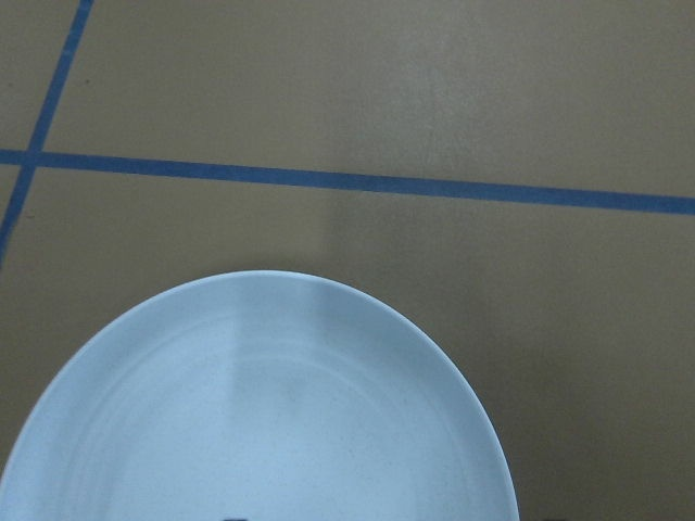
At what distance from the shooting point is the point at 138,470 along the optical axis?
244 millimetres

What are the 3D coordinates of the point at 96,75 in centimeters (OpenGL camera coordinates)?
(-16.4, 11.9, -32.4)

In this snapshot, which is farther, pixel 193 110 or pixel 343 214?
pixel 193 110

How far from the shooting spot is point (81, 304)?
0.918ft

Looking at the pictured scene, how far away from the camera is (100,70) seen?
1.067 feet

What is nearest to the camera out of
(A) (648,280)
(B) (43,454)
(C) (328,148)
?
(B) (43,454)

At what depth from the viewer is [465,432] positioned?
0.740ft

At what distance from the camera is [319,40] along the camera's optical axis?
31.7 centimetres

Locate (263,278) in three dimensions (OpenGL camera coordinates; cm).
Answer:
(-4.2, -1.0, -24.7)

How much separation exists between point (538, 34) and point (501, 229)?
13.0cm

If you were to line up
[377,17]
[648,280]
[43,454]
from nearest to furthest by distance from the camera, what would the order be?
[43,454] < [648,280] < [377,17]

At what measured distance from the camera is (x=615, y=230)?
0.876ft

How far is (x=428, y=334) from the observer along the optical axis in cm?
26.0

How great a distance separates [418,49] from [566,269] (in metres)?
0.16

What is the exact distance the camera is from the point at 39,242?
0.29m

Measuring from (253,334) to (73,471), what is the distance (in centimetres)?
10.6

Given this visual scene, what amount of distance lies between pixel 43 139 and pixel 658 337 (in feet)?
1.21

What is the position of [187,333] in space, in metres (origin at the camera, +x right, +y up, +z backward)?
(-0.082, -0.038, -0.254)

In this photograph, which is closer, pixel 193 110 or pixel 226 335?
pixel 226 335

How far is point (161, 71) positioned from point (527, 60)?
0.747 ft

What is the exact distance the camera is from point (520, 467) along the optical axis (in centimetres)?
23.9

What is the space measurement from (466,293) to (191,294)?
0.461ft
